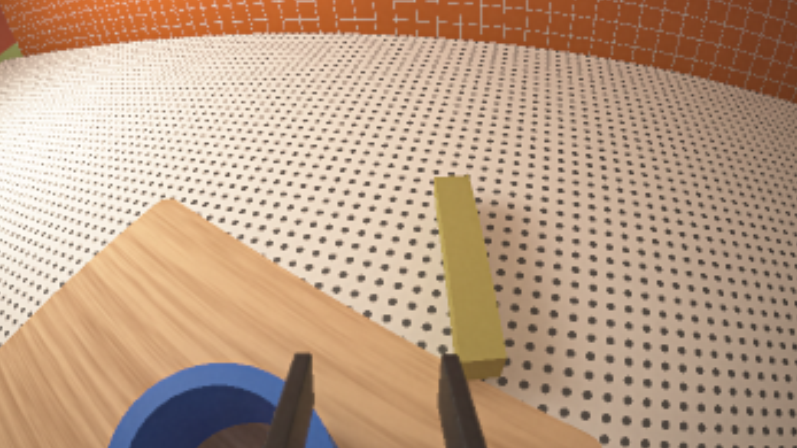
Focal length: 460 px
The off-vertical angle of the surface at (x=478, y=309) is 90°.
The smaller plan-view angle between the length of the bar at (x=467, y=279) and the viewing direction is 1°.
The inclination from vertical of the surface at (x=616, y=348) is 90°.
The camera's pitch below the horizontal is 47°.
